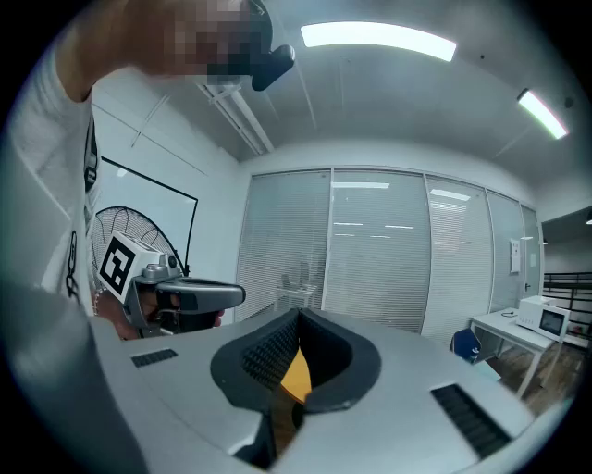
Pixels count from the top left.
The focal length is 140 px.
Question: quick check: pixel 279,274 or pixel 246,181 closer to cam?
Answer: Pixel 279,274

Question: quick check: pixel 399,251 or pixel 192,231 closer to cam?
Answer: Pixel 399,251

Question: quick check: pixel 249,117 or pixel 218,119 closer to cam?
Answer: Pixel 249,117

